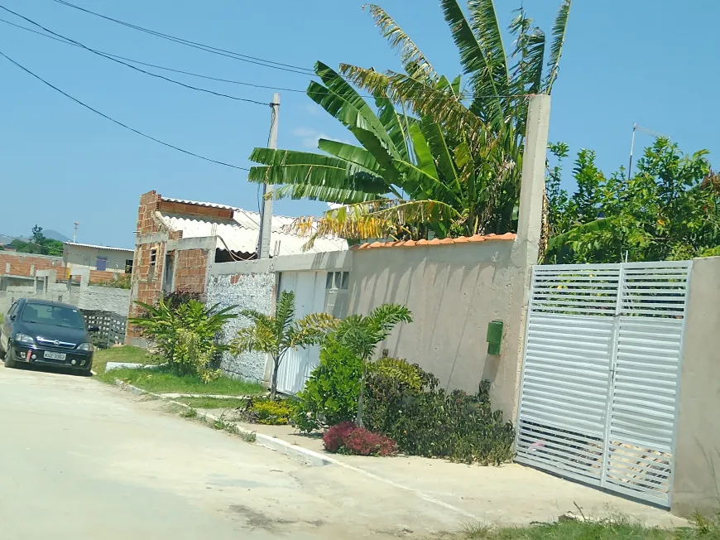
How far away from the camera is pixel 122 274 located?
3922 cm

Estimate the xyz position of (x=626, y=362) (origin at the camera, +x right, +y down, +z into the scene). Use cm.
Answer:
(285, 99, 851)

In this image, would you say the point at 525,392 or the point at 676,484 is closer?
the point at 676,484

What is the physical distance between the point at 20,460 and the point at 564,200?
9730 millimetres

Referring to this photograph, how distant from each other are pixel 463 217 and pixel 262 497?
7017 millimetres

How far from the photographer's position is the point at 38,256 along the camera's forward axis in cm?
6041

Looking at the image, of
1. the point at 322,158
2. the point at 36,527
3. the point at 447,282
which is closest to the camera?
the point at 36,527

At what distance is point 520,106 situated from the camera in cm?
1331

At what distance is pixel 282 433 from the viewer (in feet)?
39.3

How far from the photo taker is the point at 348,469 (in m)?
9.12

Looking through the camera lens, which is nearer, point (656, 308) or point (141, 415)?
point (656, 308)

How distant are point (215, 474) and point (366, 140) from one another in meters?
6.78

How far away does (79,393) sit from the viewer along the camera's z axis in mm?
15438

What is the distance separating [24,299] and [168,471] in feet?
46.1

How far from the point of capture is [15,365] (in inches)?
746

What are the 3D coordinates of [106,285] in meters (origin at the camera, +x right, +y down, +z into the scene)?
(-10.82, 0.65, 33.88)

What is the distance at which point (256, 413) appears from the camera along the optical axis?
1309 centimetres

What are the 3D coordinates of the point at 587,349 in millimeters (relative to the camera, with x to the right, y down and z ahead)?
(2596, 903, 9070)

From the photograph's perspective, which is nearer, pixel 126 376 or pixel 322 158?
pixel 322 158

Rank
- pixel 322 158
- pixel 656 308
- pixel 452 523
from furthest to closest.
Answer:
1. pixel 322 158
2. pixel 656 308
3. pixel 452 523

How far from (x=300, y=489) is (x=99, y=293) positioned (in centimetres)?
2500

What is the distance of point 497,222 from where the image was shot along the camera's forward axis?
13.4m

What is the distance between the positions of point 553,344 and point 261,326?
5.54 meters
